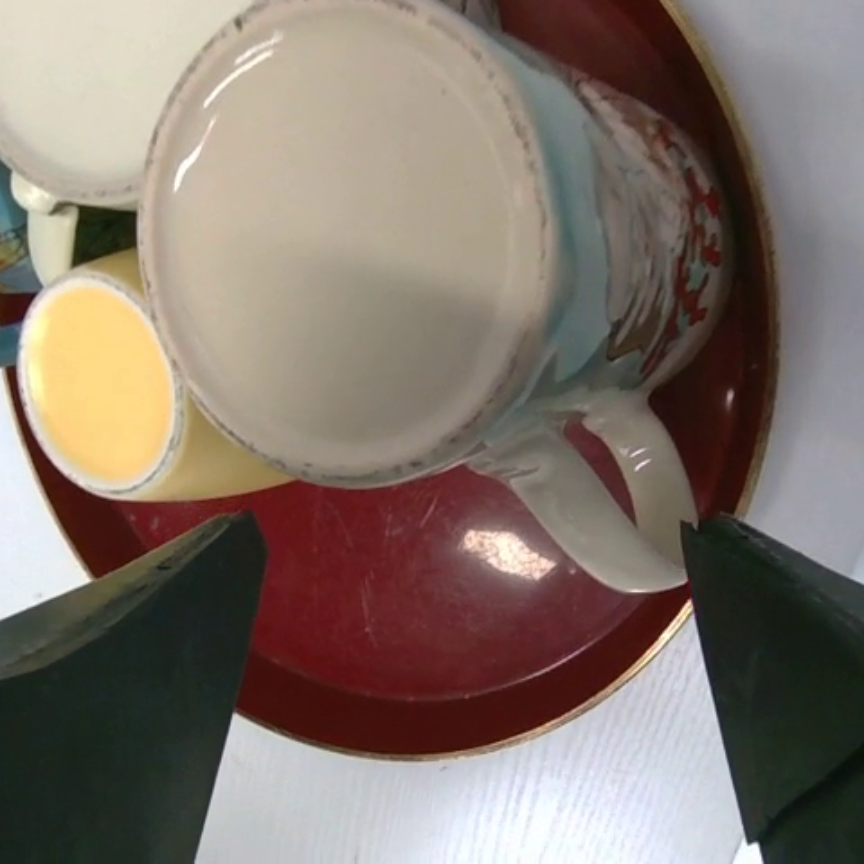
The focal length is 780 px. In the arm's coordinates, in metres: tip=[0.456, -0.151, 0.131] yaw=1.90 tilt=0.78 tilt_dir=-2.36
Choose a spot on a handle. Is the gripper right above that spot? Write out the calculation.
Handle: at (630, 557)
Going straight down, the gripper lands at: (510, 503)
Gap right in the image ≈ 0.024 m
Gap up in the image ≈ -0.014 m
Image right, in the arm's axes = (cos(yaw), sin(yaw)) = (cos(1.90), sin(1.90)) = (-0.323, 0.946)
Image up, in the arm's axes = (-sin(yaw), cos(yaw)) = (-0.946, -0.323)
Move = gap right × image right + gap up × image up = 0.024 × (-0.323, 0.946) + (-0.014) × (-0.946, -0.323) = (0.005, 0.027) m
New position = tip + move = (0.456, -0.151) + (0.005, 0.027) = (0.461, -0.124) m
Distance to move = √(0.005² + 0.027²) = 0.027 m
Lined up (within 0.02 m)? 0.027 ≥ 0.02, so no
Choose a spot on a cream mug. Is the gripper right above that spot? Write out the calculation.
Cream mug: at (123, 431)
Going straight down, the gripper lands at: (510, 503)
Gap right in the image ≈ -0.096 m
Gap up in the image ≈ 0.012 m
Image right, in the arm's axes = (cos(yaw), sin(yaw)) = (cos(1.90), sin(1.90)) = (-0.323, 0.946)
Image up, in the arm's axes = (-sin(yaw), cos(yaw)) = (-0.946, -0.323)
Move = gap right × image right + gap up × image up = -0.096 × (-0.323, 0.946) + 0.012 × (-0.946, -0.323) = (0.020, -0.095) m
New position = tip + move = (0.456, -0.151) + (0.020, -0.095) = (0.476, -0.246) m
Distance to move = √(0.020² + (-0.095)²) = 0.097 m
Lined up (within 0.02 m)? 0.097 ≥ 0.02, so no
